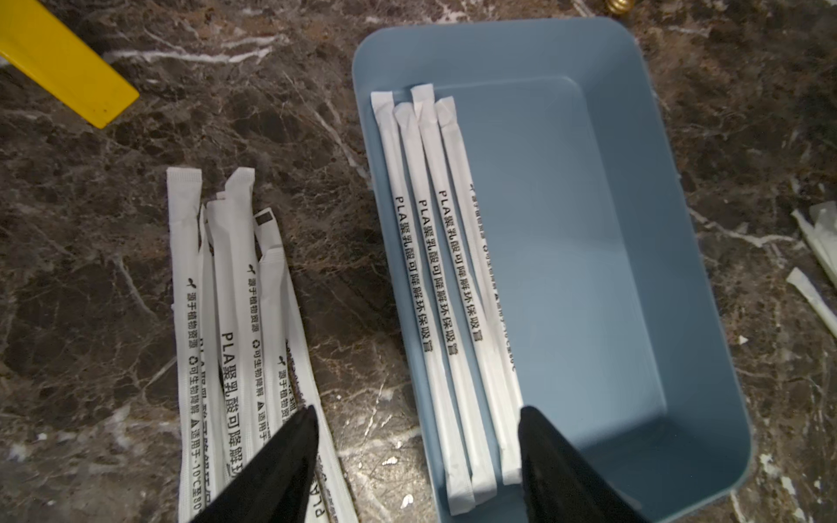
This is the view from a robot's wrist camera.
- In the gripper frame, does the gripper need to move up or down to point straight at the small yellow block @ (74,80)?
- up
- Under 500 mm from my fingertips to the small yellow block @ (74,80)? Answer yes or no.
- yes
